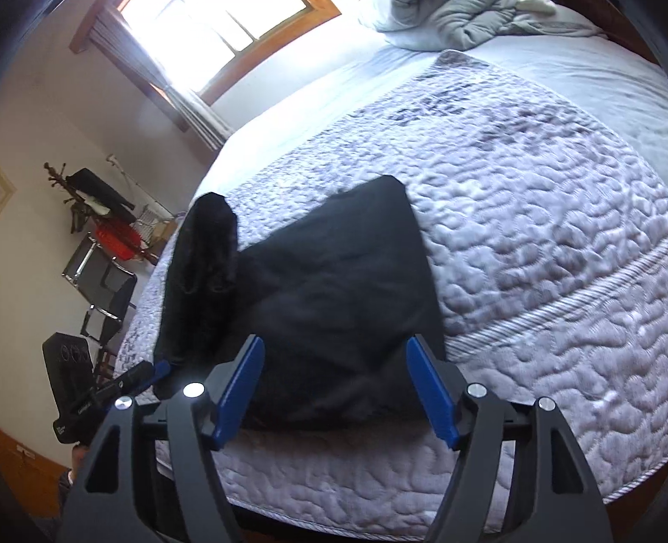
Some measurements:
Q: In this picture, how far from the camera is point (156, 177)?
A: Close to 2.081m.
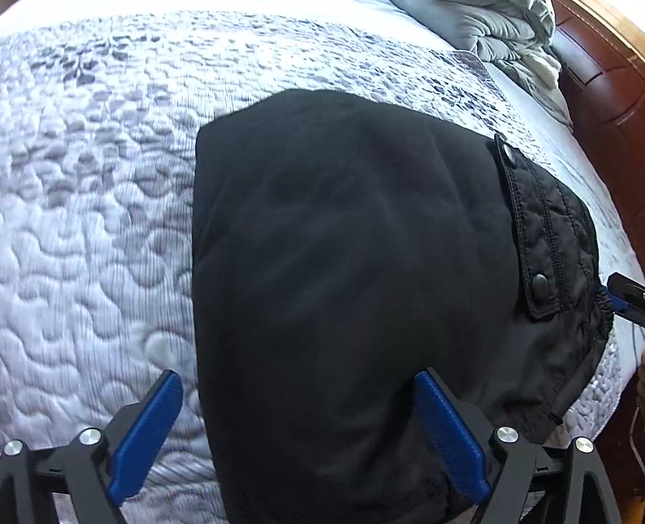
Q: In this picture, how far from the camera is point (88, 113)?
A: Close to 0.194m.
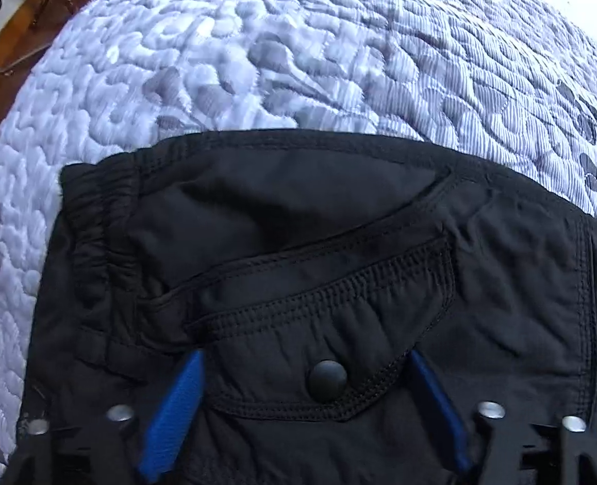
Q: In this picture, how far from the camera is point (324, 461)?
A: Close to 0.078m.
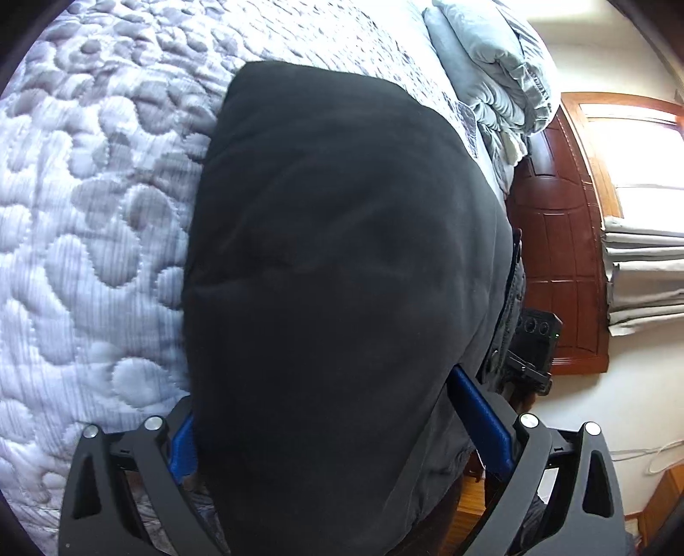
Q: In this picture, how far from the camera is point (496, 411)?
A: Close to 0.074m.
